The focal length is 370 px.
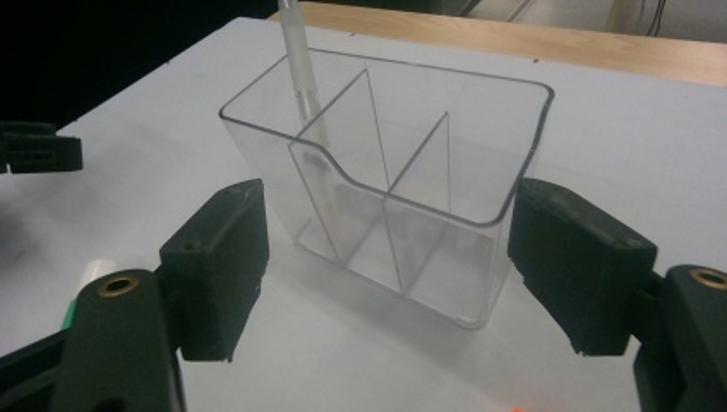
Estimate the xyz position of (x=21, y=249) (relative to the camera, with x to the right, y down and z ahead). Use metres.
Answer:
(-0.259, 0.033, 0.281)

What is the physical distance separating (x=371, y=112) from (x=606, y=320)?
0.468 ft

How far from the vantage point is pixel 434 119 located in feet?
0.574

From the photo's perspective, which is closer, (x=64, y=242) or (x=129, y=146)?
(x=64, y=242)

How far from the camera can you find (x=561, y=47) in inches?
14.40

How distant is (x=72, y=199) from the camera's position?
31.0 cm

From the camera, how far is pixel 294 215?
0.200m

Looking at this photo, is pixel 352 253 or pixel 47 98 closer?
pixel 352 253

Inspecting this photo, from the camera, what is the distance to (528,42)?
0.382 metres

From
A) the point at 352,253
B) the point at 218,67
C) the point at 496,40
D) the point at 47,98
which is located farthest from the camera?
the point at 47,98

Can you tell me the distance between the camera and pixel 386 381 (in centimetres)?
17.6

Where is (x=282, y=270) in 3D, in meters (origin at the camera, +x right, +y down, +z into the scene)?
(-0.049, 0.039, 0.227)

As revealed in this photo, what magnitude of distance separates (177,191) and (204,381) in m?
0.160

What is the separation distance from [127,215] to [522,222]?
11.52 inches

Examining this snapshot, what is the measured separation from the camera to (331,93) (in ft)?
0.639

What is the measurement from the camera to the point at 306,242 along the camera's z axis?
224 millimetres

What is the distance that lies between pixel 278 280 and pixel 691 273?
19.4 centimetres

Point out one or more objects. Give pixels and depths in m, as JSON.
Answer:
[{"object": "thin pale stick", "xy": [297, 52], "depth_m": 0.183}]
